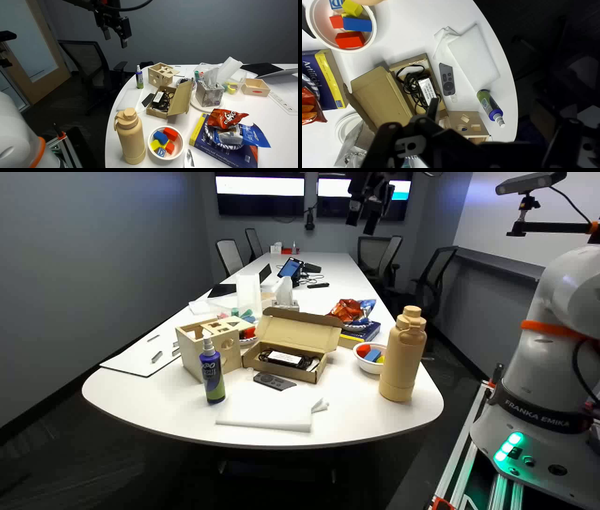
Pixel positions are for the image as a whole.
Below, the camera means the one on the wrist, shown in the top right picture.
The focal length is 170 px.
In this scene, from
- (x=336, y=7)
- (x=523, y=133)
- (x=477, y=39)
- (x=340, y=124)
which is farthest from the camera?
(x=523, y=133)

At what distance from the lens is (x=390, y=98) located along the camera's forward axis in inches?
21.94

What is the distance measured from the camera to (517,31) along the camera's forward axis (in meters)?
1.386

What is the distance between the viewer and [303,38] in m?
0.476

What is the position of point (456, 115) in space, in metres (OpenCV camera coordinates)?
(0.020, 0.127, 0.697)

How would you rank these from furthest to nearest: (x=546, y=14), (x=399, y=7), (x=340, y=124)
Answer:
(x=546, y=14)
(x=340, y=124)
(x=399, y=7)

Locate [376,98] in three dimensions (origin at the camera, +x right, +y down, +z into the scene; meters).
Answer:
(-0.234, 0.041, 0.528)

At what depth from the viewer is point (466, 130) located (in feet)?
2.102

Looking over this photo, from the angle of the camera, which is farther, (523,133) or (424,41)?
(523,133)

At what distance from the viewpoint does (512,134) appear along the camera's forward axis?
873 mm

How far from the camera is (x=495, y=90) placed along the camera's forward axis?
70.9cm

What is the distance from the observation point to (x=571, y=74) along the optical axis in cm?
102.9

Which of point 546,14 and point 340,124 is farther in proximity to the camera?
point 546,14

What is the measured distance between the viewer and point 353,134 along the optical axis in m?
0.617

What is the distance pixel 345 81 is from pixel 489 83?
0.513m

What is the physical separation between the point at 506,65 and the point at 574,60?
2.213ft

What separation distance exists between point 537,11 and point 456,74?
1.104 m

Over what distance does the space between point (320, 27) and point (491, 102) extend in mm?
550

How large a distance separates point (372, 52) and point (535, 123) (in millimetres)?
518

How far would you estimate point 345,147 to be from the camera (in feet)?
1.927

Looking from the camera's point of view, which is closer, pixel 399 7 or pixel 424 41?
pixel 399 7

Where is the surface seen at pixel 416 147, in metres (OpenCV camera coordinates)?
(-0.024, 0.042, 0.115)

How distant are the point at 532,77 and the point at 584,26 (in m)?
0.570
